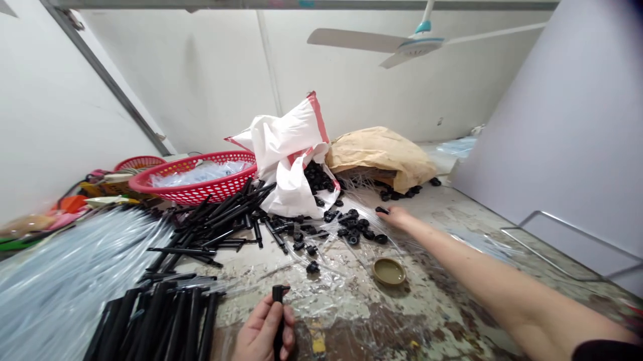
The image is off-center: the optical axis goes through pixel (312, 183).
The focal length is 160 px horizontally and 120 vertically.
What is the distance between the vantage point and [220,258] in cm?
37.7

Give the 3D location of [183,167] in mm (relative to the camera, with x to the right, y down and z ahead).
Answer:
(-586, -94, 725)

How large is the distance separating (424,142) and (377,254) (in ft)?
4.679

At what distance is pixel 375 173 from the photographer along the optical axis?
65.6 cm

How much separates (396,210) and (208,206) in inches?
23.00

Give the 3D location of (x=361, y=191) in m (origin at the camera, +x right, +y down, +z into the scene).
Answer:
(0.191, 0.044, 0.618)

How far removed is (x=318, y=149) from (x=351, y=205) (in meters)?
0.325

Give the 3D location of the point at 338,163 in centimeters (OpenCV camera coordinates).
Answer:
(9.9, -9.8, 60.5)

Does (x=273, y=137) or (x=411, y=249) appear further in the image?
(x=273, y=137)

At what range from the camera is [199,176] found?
63.5cm

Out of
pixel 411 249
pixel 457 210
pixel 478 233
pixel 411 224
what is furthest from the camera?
pixel 457 210

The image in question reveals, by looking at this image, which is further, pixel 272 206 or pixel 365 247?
pixel 272 206

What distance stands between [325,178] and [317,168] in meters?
0.067

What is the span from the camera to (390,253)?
36.9 cm

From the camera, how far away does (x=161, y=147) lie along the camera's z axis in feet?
3.153

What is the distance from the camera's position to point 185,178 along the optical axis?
612 millimetres

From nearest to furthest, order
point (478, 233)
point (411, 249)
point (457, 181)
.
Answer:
1. point (411, 249)
2. point (478, 233)
3. point (457, 181)

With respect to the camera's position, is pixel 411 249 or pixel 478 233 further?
pixel 478 233

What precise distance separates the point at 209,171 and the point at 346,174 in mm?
581

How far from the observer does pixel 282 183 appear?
1.408ft

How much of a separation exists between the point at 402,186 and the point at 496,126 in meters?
0.342

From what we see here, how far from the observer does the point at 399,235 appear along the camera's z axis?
40.7 centimetres

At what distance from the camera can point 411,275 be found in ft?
1.050
